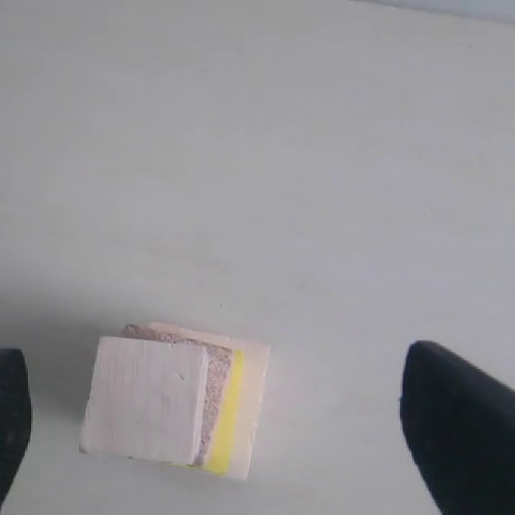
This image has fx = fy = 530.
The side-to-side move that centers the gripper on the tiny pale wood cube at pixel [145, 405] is 23 mm to the left.
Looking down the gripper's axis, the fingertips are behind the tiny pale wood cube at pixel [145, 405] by 55 mm.
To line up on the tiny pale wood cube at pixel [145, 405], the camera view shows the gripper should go down.
